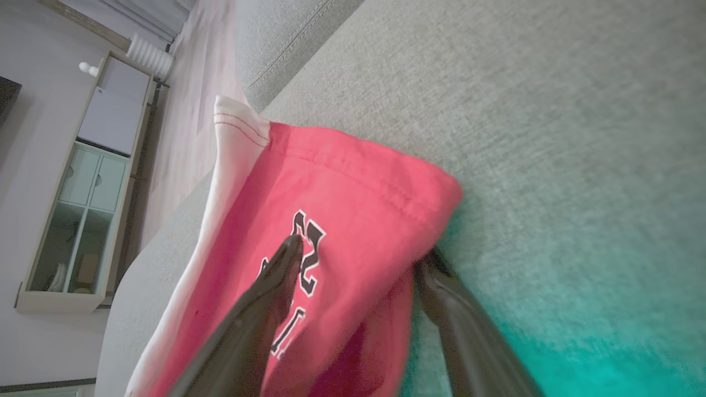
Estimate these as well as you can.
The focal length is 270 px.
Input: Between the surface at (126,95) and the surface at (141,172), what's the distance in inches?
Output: 23.8
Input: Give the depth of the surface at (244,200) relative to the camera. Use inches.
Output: 6.5
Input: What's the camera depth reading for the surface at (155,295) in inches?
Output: 9.9
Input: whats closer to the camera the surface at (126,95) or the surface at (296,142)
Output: surface at (296,142)
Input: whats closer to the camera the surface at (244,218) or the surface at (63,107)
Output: surface at (244,218)
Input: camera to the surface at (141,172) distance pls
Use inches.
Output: 88.6
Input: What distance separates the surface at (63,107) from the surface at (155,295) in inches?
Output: 110.5
